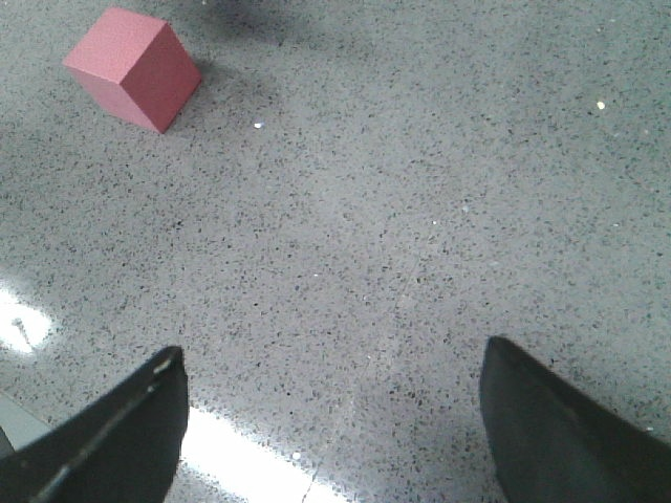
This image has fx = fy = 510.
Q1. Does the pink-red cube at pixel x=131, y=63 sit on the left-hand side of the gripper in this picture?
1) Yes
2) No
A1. 1

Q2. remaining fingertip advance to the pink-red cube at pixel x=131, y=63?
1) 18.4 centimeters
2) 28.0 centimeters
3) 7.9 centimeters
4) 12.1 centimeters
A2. 2

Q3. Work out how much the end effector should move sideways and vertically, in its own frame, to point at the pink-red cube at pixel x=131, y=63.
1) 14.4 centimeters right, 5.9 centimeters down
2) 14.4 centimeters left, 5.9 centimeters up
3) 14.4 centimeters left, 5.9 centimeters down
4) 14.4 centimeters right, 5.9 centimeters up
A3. 2

